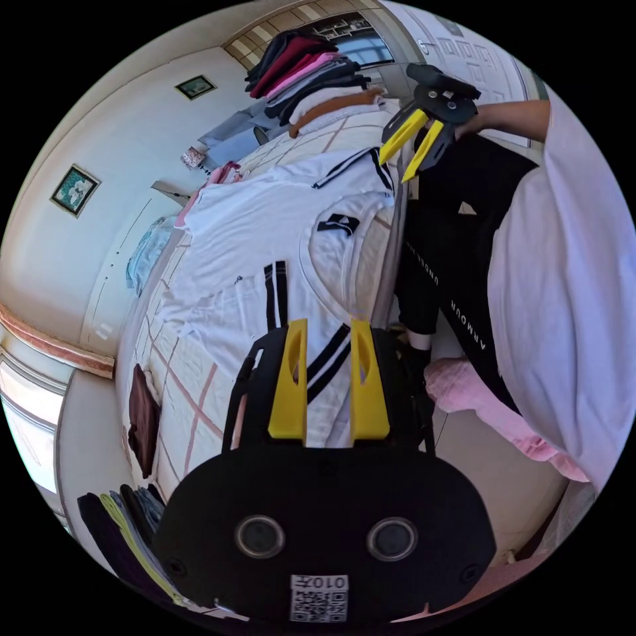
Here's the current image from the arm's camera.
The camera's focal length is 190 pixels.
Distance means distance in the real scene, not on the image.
Between the point at <333, 235> and the point at <338, 338>, the distance is 153 mm.
From the viewpoint of this photo, the point at <389, 420> is 64 mm away.
Measured from the camera, the point at <333, 235> is 261 mm away.
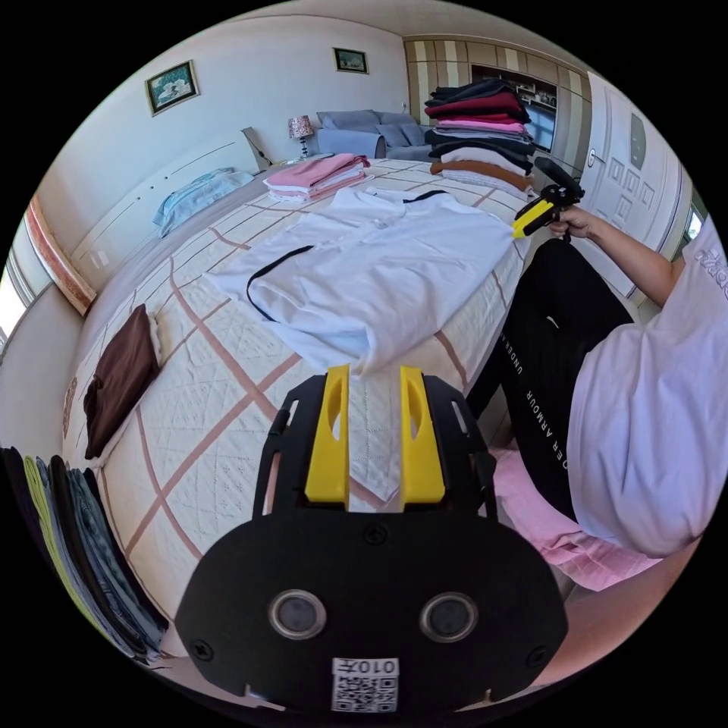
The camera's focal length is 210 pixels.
Between the point at <236, 430> and the point at <485, 349>, the distance is 387 mm.
From the viewpoint of this photo, the point at <485, 349> is 334 mm away.
Measured from the camera, the point at <340, 322> is 252 mm away.
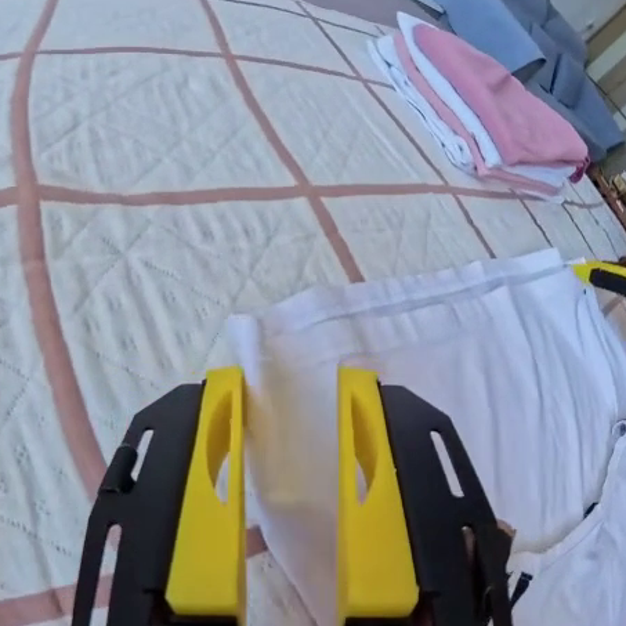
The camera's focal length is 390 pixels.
Between the point at <109, 332> and the point at <292, 336>, the distance is 103 mm.
From the viewpoint of this photo, the point at <292, 336> is 229 mm away.
Measured from the camera, the point at <552, 542> is 243 mm away.
